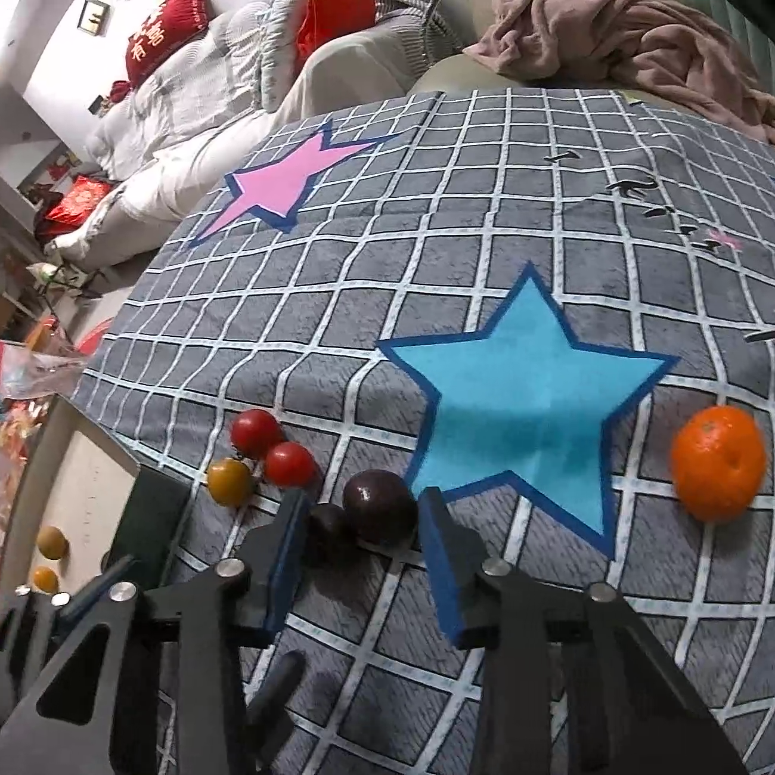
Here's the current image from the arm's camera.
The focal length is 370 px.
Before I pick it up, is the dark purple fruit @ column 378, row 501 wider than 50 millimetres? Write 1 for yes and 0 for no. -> 0
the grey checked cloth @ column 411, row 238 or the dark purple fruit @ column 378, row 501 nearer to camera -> The dark purple fruit
